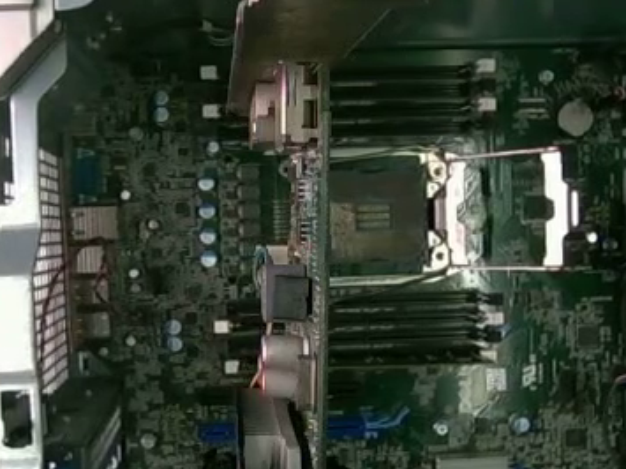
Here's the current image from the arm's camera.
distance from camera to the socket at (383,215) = 38.8 cm
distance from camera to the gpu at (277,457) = 12.8 cm
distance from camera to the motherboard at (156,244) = 37.5 cm
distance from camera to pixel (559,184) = 35.0 cm
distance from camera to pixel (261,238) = 38.0 cm
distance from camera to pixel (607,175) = 40.6 cm
